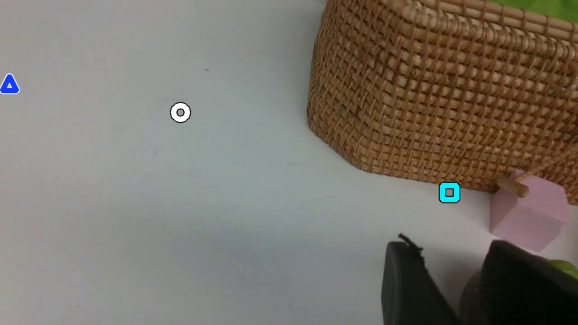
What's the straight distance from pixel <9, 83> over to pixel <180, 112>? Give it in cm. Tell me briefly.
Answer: Measured in 3D, the distance from pixel <9, 83> to pixel <180, 112> is 12.3 centimetres.
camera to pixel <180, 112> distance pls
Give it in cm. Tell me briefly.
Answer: Pixel <180, 112> sits 31.5 centimetres from the camera.
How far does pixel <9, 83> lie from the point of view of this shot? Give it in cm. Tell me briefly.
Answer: Seen from the camera, pixel <9, 83> lies at a depth of 29.8 centimetres.
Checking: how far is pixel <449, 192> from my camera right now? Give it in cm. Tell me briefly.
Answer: Measured from the camera, pixel <449, 192> is 31.4 centimetres away.
